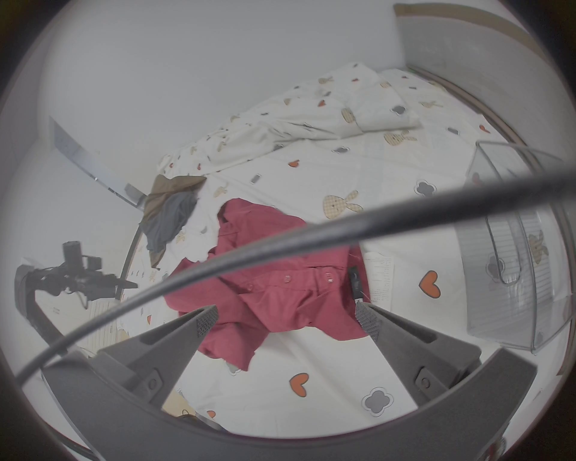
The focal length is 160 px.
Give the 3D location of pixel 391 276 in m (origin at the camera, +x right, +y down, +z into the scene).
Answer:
(0.164, 0.073, 0.214)

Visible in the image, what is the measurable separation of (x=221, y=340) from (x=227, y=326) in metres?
0.023

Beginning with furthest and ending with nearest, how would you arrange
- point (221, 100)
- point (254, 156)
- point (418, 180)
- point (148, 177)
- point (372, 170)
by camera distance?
point (148, 177)
point (221, 100)
point (254, 156)
point (372, 170)
point (418, 180)

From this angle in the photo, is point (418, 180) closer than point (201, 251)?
Yes

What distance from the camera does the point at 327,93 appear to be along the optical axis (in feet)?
1.764

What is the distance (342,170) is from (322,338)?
1.163 feet

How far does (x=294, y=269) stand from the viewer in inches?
8.46

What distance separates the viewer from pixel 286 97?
626 millimetres

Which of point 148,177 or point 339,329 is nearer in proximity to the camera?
point 339,329

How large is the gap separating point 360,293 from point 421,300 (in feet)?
0.341

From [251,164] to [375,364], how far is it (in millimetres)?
658

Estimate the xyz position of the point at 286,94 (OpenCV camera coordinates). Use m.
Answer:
(-0.010, -0.713, 0.654)

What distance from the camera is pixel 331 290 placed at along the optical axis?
170 millimetres

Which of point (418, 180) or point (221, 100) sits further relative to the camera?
point (221, 100)

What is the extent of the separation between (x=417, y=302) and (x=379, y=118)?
43.1cm

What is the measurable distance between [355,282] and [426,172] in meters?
0.287

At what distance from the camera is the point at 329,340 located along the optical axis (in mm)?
210

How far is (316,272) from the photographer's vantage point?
0.193 meters

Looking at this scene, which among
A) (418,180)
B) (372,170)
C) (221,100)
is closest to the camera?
(418,180)

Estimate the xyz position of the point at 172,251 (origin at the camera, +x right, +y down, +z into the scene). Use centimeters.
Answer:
(-47.7, 8.8, 54.9)

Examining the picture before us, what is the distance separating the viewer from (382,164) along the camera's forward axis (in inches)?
12.18

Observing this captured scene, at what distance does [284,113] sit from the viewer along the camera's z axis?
0.572 metres

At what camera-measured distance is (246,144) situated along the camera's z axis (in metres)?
0.568
